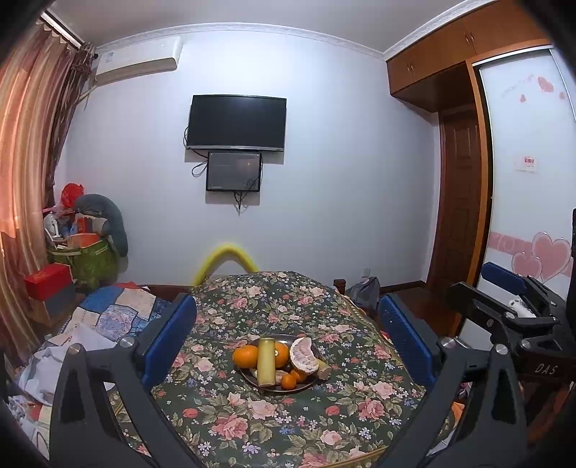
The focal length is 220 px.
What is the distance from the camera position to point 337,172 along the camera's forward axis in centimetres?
175.3

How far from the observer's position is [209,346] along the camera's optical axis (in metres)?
0.484

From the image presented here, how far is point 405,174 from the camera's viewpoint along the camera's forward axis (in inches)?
75.09

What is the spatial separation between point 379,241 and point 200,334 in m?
1.810

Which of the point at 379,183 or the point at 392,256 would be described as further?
the point at 392,256

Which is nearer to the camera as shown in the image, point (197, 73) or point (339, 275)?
point (197, 73)

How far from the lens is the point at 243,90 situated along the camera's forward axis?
57.47 inches

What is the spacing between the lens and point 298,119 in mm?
1603

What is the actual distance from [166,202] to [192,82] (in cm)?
98.7

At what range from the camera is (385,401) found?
0.320 metres

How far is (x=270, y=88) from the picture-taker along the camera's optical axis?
150.0 centimetres

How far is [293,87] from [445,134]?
165.2 centimetres

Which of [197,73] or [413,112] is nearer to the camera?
[197,73]

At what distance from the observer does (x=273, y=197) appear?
66.03 inches

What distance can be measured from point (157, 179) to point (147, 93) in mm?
778

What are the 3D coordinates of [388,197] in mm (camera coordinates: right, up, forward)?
(931, 325, 1903)

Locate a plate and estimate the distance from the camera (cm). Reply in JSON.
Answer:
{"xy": [277, 388], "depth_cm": 37.0}

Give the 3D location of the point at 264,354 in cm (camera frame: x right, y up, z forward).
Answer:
(-4.9, -24.9, 39.7)
